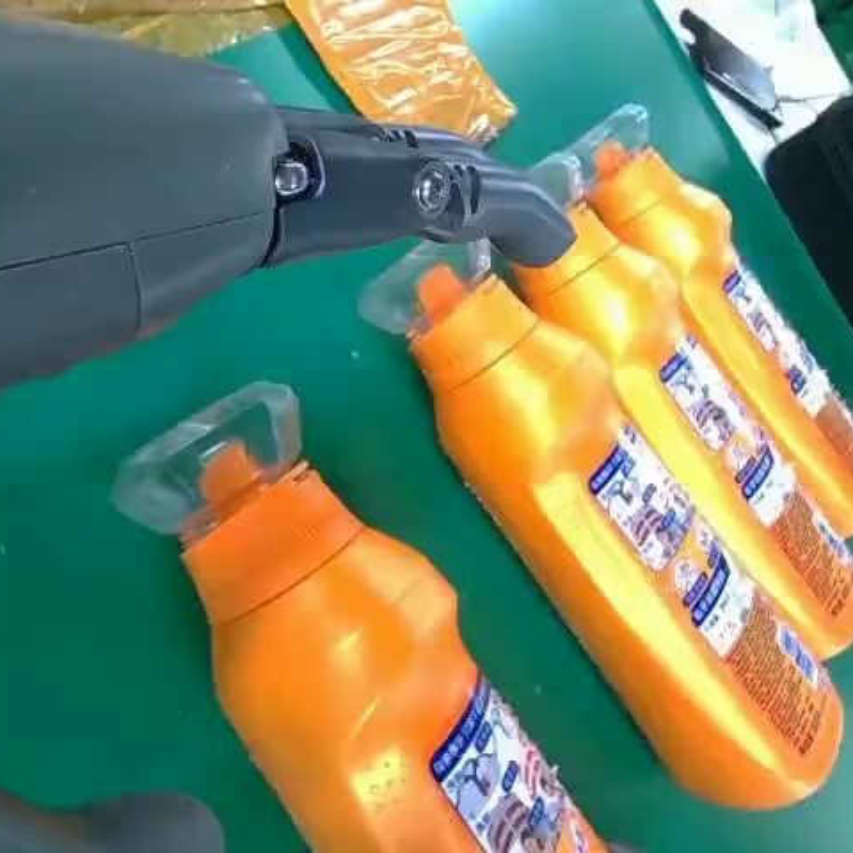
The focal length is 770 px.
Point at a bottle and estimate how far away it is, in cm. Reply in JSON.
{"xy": [709, 667], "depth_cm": 30.6}
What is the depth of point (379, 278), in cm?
32.0
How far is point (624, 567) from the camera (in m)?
0.299
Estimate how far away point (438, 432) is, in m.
0.319
